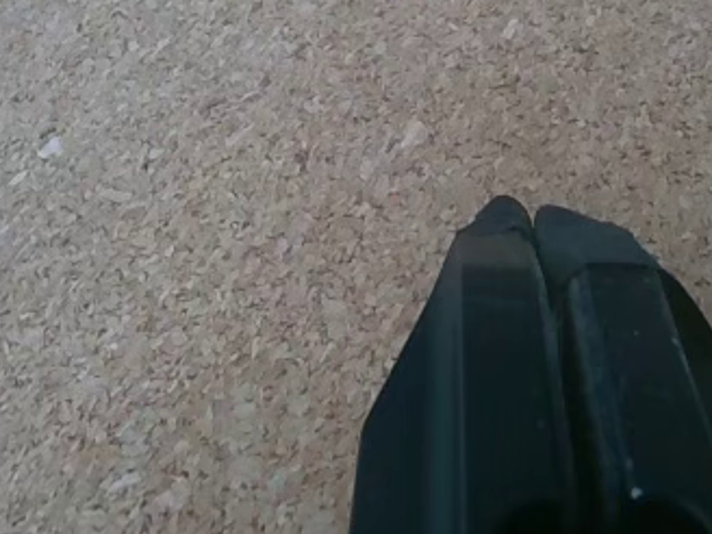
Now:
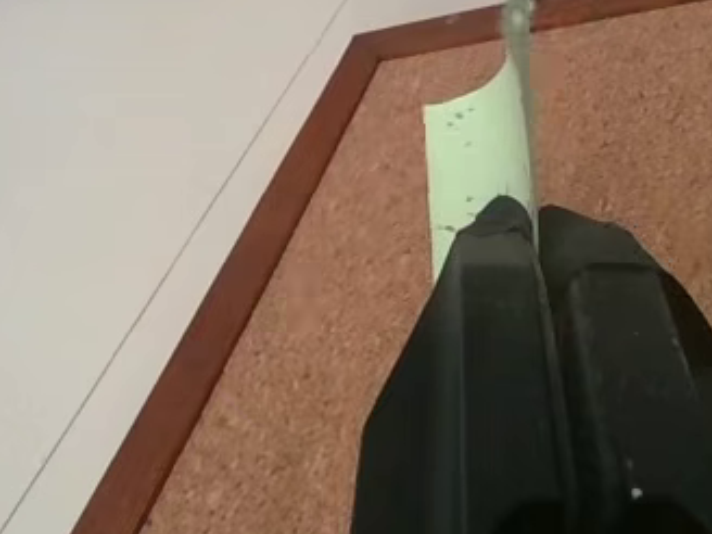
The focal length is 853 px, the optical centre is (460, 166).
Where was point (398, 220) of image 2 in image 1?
out of view
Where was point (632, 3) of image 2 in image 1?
out of view
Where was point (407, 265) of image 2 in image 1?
out of view
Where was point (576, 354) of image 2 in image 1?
on the gripper
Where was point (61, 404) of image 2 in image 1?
out of view
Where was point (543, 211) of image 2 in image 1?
on the gripper
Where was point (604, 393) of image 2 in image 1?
on the gripper
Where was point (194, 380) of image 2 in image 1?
out of view
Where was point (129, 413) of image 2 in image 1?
out of view
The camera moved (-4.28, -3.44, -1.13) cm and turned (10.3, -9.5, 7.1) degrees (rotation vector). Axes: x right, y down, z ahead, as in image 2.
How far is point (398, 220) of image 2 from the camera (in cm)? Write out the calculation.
Match in image 1: out of view, so can't triangulate
Depth ≈ 22.8 cm
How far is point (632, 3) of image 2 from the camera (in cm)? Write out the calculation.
Match in image 1: out of view, so can't triangulate
Depth ≈ 25.8 cm
